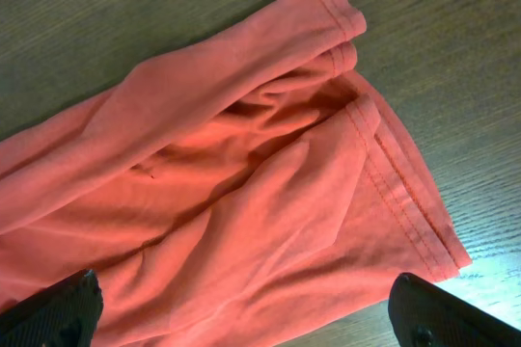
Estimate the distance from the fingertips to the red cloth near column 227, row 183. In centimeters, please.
12.4
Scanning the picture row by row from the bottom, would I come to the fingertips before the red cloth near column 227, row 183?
yes
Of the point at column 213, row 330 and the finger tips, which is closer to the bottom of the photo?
the point at column 213, row 330
